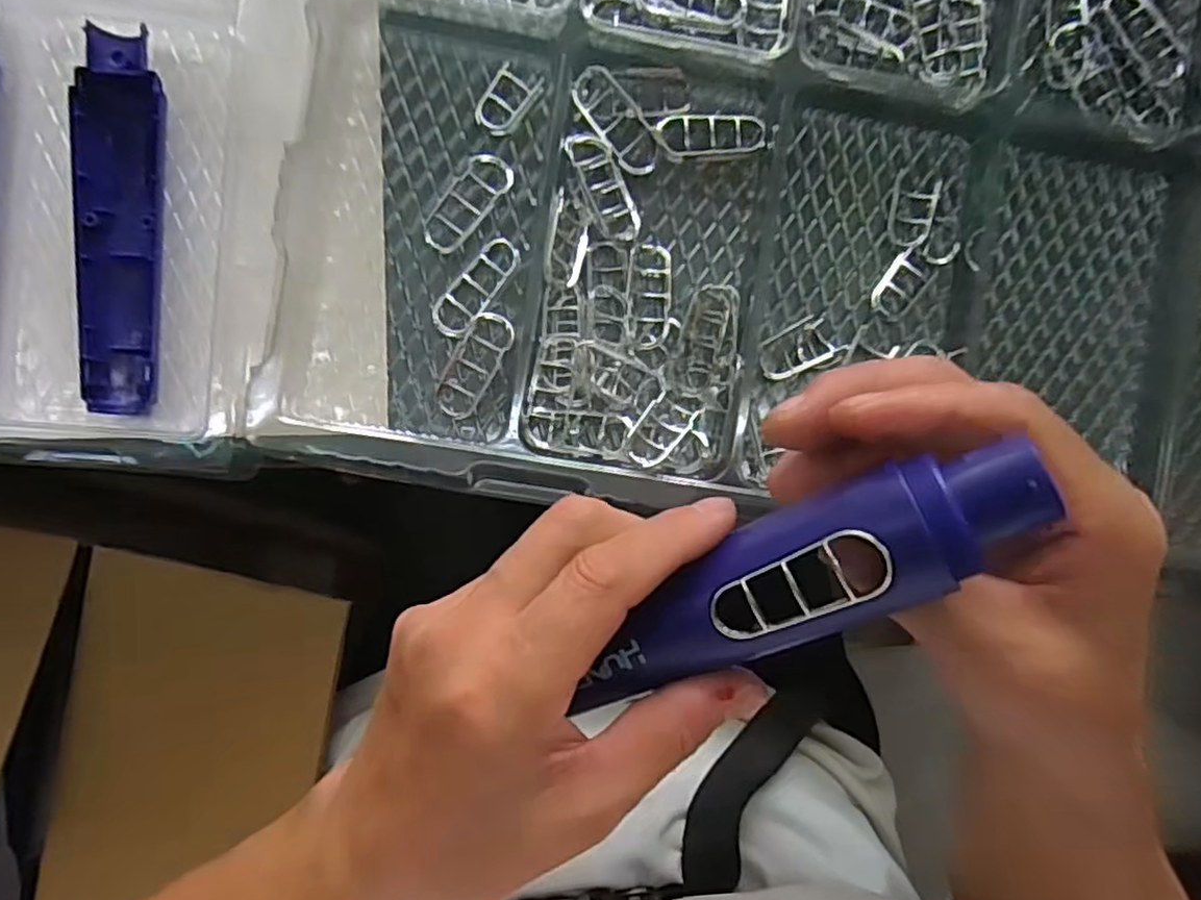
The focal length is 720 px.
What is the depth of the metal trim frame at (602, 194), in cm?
34.4
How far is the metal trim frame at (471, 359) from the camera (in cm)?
34.4
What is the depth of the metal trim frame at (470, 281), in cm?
34.4
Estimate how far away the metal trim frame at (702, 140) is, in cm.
35.1
